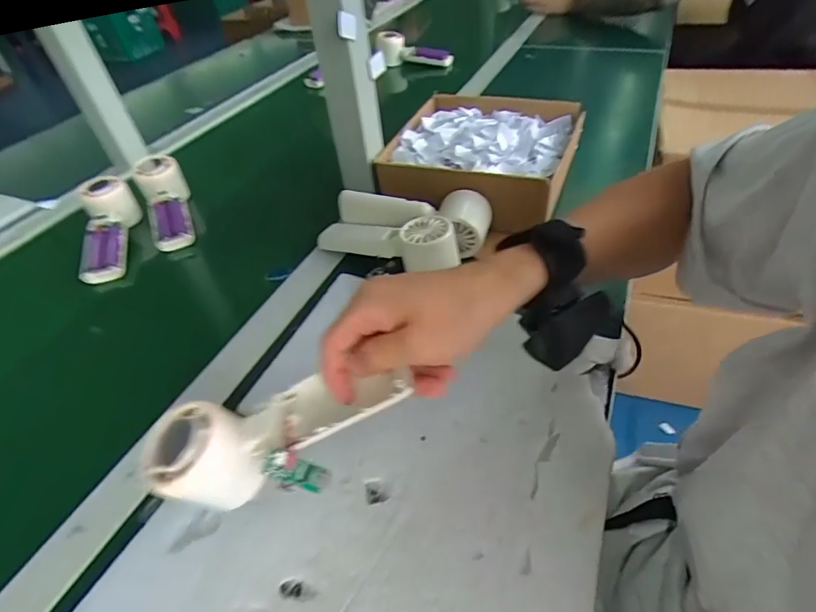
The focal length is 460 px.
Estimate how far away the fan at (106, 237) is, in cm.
57.1
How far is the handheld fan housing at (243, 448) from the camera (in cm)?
28.5
